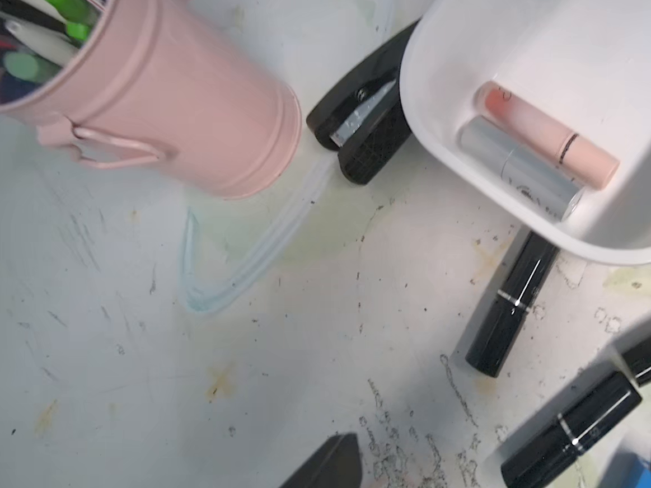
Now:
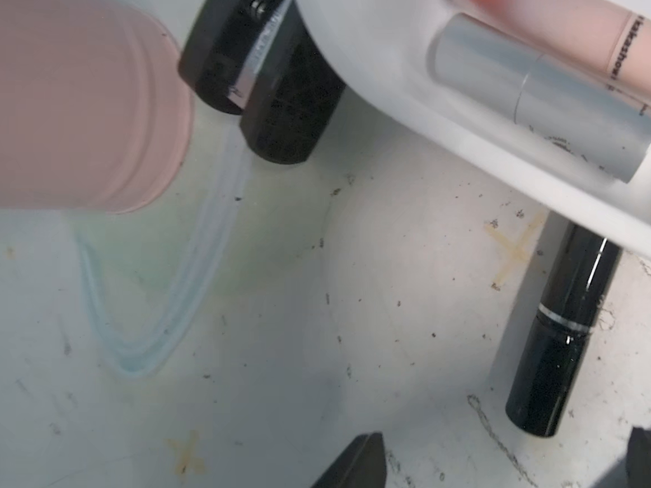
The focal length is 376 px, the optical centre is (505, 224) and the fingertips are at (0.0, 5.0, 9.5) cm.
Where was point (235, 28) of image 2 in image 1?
[347, 102]
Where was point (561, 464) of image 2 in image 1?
[496, 411]
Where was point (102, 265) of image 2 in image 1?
[200, 232]
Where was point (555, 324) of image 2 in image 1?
[506, 300]
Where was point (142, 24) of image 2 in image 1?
[285, 89]
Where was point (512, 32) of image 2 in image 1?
[507, 129]
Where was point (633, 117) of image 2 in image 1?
[566, 183]
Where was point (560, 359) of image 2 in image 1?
[506, 325]
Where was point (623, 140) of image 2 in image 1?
[559, 194]
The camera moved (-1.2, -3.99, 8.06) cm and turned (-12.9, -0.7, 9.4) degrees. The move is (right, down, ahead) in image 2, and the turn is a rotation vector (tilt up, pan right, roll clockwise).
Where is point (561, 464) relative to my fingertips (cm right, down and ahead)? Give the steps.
In image 1: (496, 411)
Lens distortion: small
Without the rotation = (496, 411) rotated by (12.9, 0.7, -9.4) degrees = (523, 314)
Shift in y = 314 - 464 = -150 px
Pixels from centre = 314 - 224 = 90 px
Depth = (focal length × move down - pixels from centre × move ahead) / shift = (376 × (-3.99) - 90 × 8.06) / (-150) = (-1500.24 - 725.4) / (-150) = -2225.64 / (-150) = 14.8 cm
Right of the camera ≈ 2.2 cm
Down from the camera ≈ 8.8 cm
From the fingertips = (right, down, depth) - fingertips = (2.2, 8.8, 14.8) - (0.0, 5.0, 9.5) = (2.2, 3.8, 5.3) cm
If I closed now, would that point be between the fingertips? no
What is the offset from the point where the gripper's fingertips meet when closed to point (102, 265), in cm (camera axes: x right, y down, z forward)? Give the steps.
In image 1: (200, 232)
Lens distortion: small
Without the rotation = (200, 232) rotated by (12.9, 0.7, -9.4) degrees = (204, 197)
Shift in x = 204 - 102 = 102 px
Pixels from centre = 204 - 505 = -301 px
Depth = (focal length × move right - pixels from centre × move ahead) / shift = (376 × (-1.2) - (-301) × 8.06) / 102 = (-451.2 - (-2426.06)) / 102 = 1974.86 / 102 = 19.4 cm
Right of the camera ≈ -20.8 cm
Down from the camera ≈ 1.9 cm
From the fingertips = (right, down, depth) - fingertips = (-20.8, 1.9, 19.4) - (0.0, 5.0, 9.5) = (-20.8, -3.1, 9.9) cm
If I closed now, would that point be between the fingertips? no
